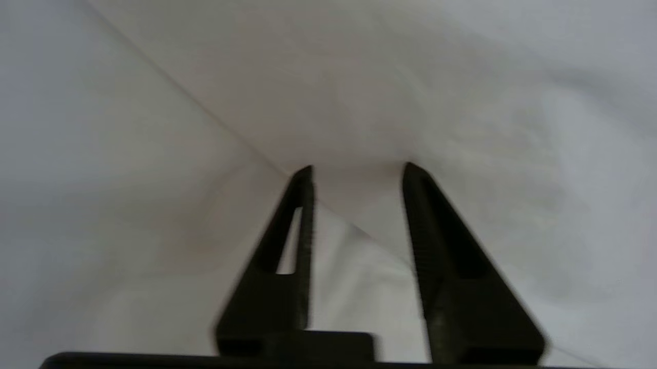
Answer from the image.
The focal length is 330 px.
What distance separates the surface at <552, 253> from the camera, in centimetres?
15.6cm

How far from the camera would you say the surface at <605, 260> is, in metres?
0.158m

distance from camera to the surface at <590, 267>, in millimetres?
160mm

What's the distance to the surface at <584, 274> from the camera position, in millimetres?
163mm

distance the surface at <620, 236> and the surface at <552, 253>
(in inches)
1.2in

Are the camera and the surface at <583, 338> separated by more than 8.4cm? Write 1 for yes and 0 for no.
1

